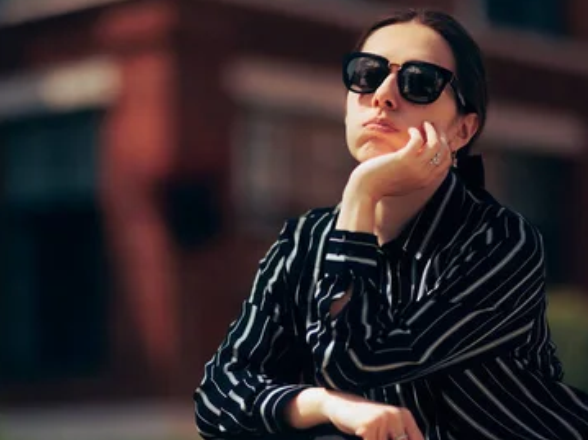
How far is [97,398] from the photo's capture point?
19.1 metres

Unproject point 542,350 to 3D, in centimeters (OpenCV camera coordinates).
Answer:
(52, 27, 349)

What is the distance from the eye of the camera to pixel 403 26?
3566 mm

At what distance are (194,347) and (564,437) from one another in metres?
15.2

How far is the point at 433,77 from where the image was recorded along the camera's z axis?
3.45m

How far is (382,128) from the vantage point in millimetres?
3479

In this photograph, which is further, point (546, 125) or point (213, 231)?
point (546, 125)

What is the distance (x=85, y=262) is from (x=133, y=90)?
2159 mm

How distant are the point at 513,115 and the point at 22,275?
7014 millimetres

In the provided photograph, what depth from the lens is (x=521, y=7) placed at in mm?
23406

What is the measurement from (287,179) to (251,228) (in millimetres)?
934

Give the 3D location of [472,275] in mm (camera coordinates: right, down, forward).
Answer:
(358, 112, 3342)

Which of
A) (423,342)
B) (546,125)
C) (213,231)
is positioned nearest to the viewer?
(423,342)

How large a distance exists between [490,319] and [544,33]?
20.6 metres

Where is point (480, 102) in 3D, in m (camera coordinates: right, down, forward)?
(0.40, -0.26, 3.61)

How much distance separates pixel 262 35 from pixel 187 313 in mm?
3494

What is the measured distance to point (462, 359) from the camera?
3325mm

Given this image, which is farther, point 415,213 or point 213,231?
point 213,231

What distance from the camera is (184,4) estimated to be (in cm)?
1881

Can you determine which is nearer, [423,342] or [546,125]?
[423,342]

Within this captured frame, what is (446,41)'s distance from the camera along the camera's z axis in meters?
3.52

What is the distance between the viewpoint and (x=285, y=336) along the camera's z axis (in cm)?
347

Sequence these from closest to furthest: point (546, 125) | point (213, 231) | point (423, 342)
point (423, 342)
point (213, 231)
point (546, 125)
